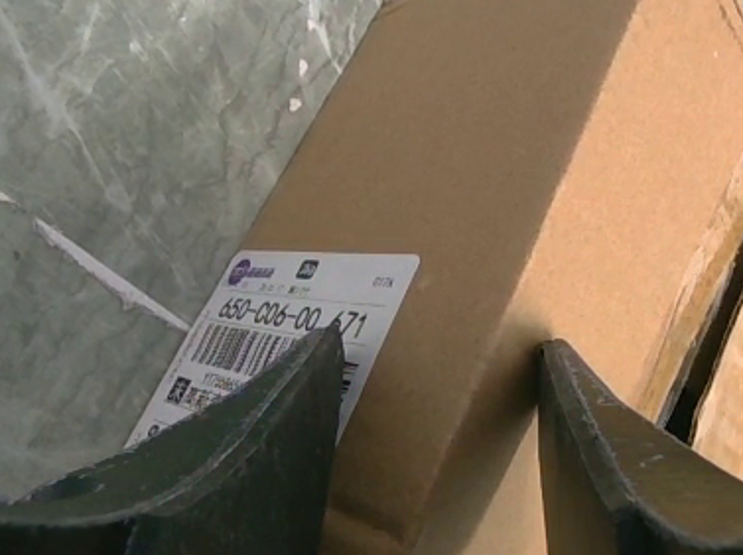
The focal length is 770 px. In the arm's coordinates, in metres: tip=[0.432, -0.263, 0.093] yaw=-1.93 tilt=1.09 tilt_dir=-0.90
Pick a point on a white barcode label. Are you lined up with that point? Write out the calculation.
White barcode label: at (274, 296)
Spot straight below the gripper: (435, 352)
Error right in the picture ≈ -0.004 m
Error up in the picture ≈ 0.008 m
Picture right, in the arm's axes = (cos(yaw), sin(yaw)) = (cos(-1.93), sin(-1.93)) = (-0.352, -0.936)
Picture up, in the arm's axes = (-sin(yaw), cos(yaw)) = (0.936, -0.352)
Move = error right × picture right + error up × picture up = -0.004 × (-0.352, -0.936) + 0.008 × (0.936, -0.352) = (0.009, 0.001) m
Target = tip + move = (0.432, -0.263) + (0.009, 0.001) = (0.441, -0.262) m
Distance to move = √(0.009² + 0.001²) = 0.009 m
Lined up (within 0.02 m)? 0.009 < 0.02, so yes
